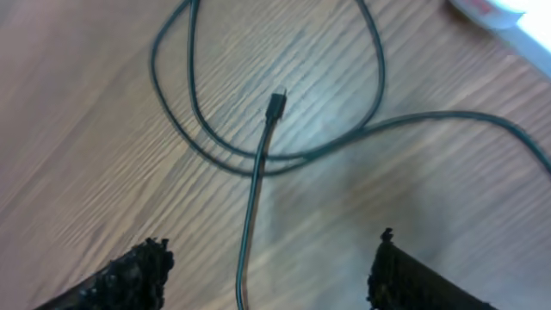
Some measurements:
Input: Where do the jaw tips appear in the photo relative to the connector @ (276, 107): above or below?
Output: Below.
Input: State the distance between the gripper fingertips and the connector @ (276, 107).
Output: 15.0 centimetres.
